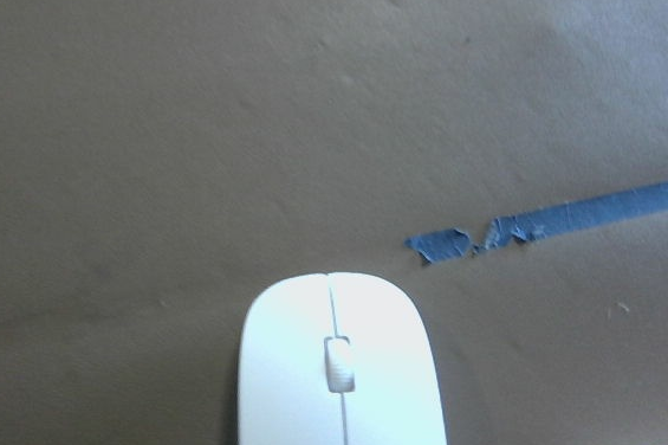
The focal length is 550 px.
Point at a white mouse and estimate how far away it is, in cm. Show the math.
Position in the image: (341, 407)
Edge pixels: (239, 384), (436, 384)
Size in pixels = 436 - 239 = 197 px
Physical size ≈ 5.5 cm
Distance from the camera = focal length × physical size / size in pixels = 550 × 5.5 / 197 = 15.4 cm
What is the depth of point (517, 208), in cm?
18.5
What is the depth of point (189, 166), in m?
0.182
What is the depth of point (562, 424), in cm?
17.3
